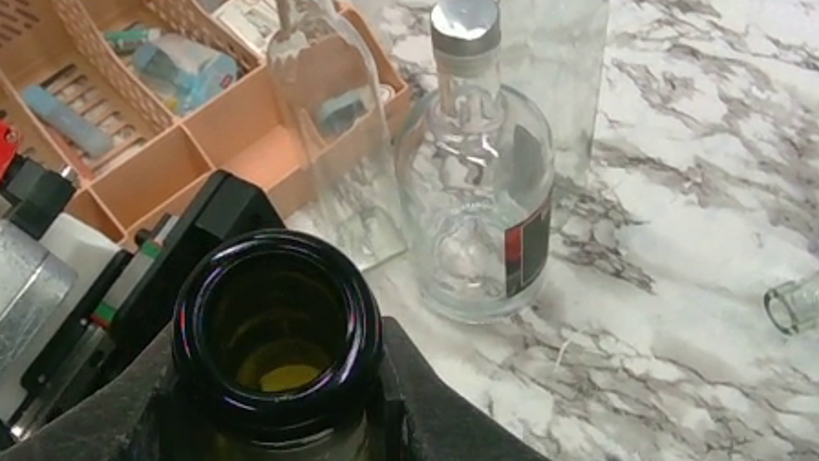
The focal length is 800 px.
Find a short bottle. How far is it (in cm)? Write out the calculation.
Location: (320, 59)
Opposite edges: (285, 110), (379, 88)
Apparent span = √((379 − 285)² + (110 − 88)²) = 97 px
Physical span ≈ 5.5 cm
Distance = focal length × physical span / apparent span = 800 × 5.5 / 97 = 45.4 cm
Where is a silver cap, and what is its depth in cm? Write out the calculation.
Location: (465, 13)
Opposite edges: (432, 23), (499, 23)
Apparent span = 499 − 432 = 67 px
Physical span ≈ 3.1 cm
Distance = focal length × physical span / apparent span = 800 × 3.1 / 67 = 37.0 cm
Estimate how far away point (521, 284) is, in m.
0.502
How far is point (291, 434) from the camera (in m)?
0.118
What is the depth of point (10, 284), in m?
0.180
